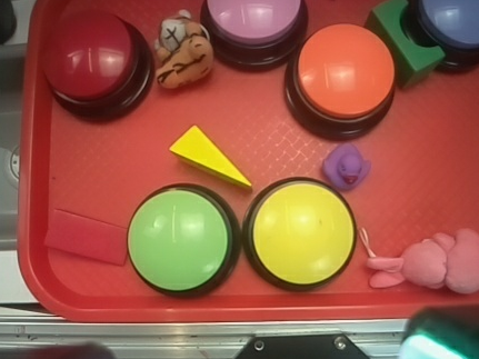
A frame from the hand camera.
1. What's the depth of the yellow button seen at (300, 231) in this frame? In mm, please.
About 254 millimetres
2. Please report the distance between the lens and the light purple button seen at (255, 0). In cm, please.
About 26.4 centimetres
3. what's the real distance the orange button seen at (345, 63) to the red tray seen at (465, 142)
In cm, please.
About 12.2 centimetres
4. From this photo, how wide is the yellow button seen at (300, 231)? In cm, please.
About 8.1 centimetres
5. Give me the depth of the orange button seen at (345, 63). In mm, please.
About 262 millimetres
